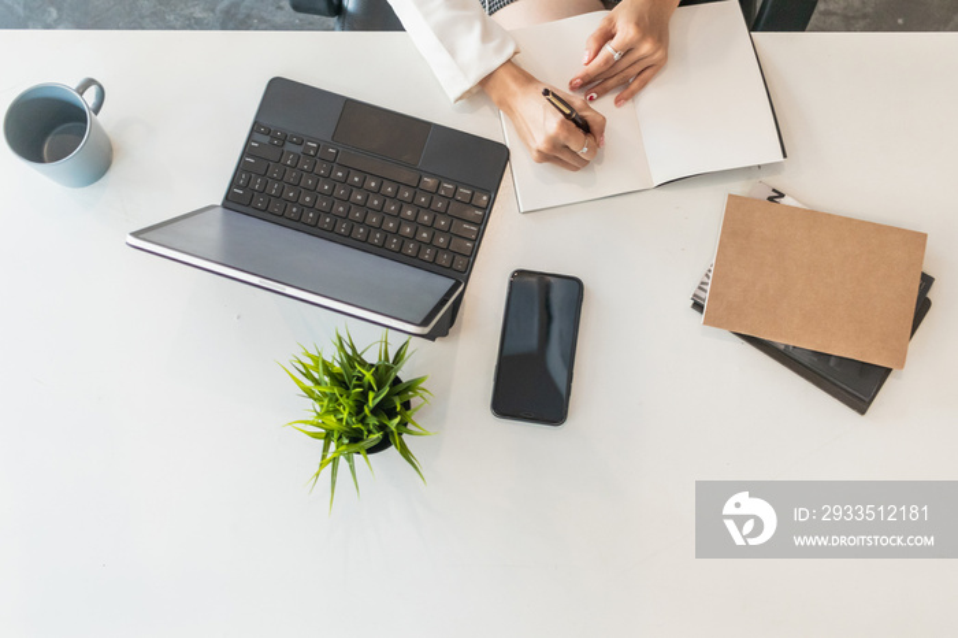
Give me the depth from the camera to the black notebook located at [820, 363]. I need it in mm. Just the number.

780

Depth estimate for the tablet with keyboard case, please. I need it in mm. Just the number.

805

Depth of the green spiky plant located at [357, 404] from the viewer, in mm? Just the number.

725

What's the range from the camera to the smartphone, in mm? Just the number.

795

